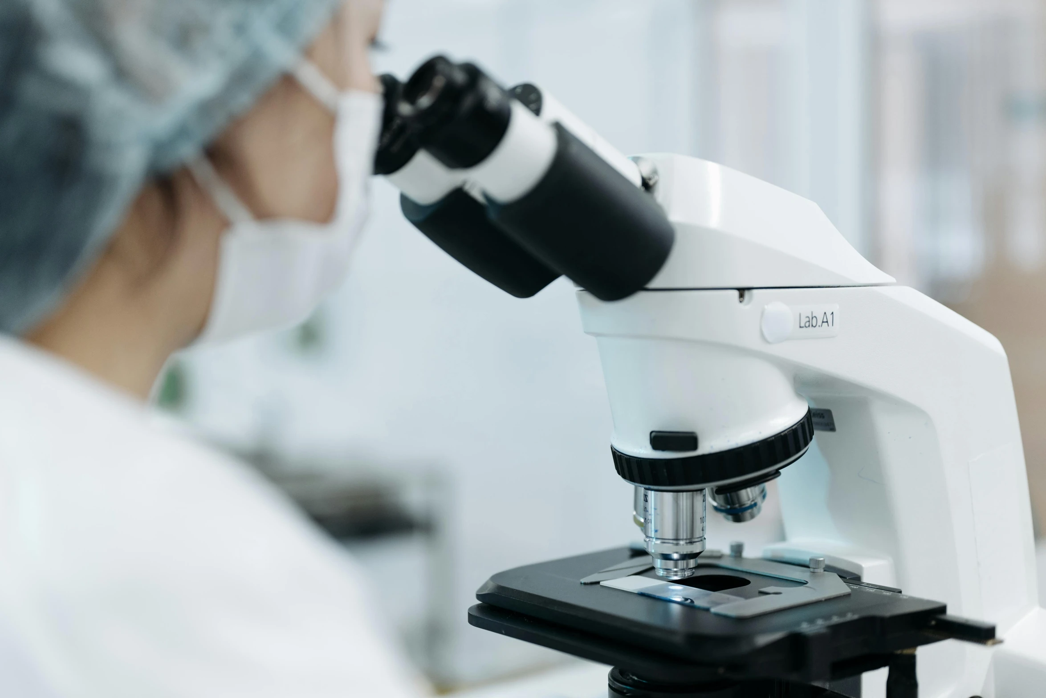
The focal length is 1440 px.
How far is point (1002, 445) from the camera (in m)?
0.753
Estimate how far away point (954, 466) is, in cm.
73.1
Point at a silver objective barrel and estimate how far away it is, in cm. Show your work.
Position in the image: (673, 531)
Endpoints: (673, 492), (676, 578)
Apparent span = √((676 − 673)² + (578 − 492)²) = 86 px
Physical span ≈ 4.1 cm
Distance = focal length × physical span ÷ apparent span = 1440 × 4.1 ÷ 86 = 68.7 cm
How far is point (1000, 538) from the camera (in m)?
0.753
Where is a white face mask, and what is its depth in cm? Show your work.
Position in the image: (290, 245)
Endpoints: (227, 340), (369, 93)
Apparent span = √((369 − 227)² + (340 − 93)²) = 285 px
Physical span ≈ 12.2 cm
Distance = focal length × physical span ÷ apparent span = 1440 × 12.2 ÷ 285 = 61.6 cm
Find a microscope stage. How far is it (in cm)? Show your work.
Position in the image: (707, 631)
Endpoints: (469, 610), (992, 639)
Apparent span = √((992 − 469)² + (639 − 610)²) = 524 px
Physical span ≈ 23.3 cm
Distance = focal length × physical span ÷ apparent span = 1440 × 23.3 ÷ 524 = 64.0 cm
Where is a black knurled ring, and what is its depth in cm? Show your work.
Position in the image: (718, 460)
Endpoints: (622, 476), (813, 439)
Apparent span = √((813 − 622)² + (476 − 439)²) = 195 px
Physical span ≈ 8.9 cm
Distance = focal length × physical span ÷ apparent span = 1440 × 8.9 ÷ 195 = 65.7 cm
